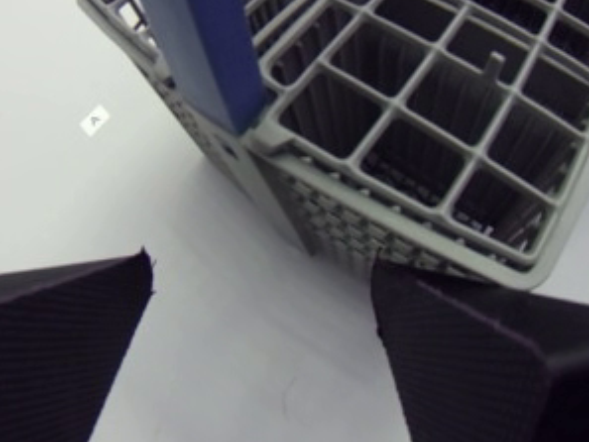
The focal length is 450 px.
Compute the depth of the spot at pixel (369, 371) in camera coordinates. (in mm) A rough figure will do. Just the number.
183
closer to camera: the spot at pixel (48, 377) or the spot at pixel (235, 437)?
spot at pixel (48, 377)
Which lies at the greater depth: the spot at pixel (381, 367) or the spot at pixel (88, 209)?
spot at pixel (88, 209)
